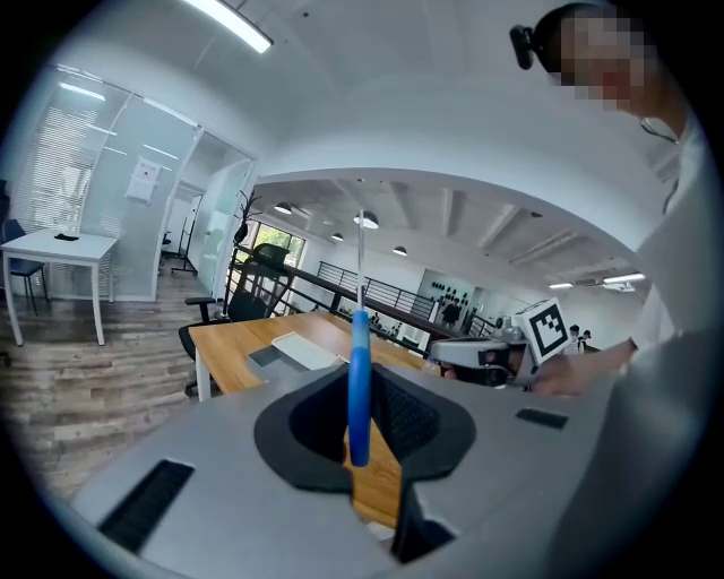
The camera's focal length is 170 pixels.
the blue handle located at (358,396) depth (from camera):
0.08 m
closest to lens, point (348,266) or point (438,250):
point (438,250)
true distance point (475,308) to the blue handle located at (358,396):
7.41 m
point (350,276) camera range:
7.57 m
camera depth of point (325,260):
8.05 m
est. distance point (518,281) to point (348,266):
6.88 m
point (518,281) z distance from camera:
4.93 m
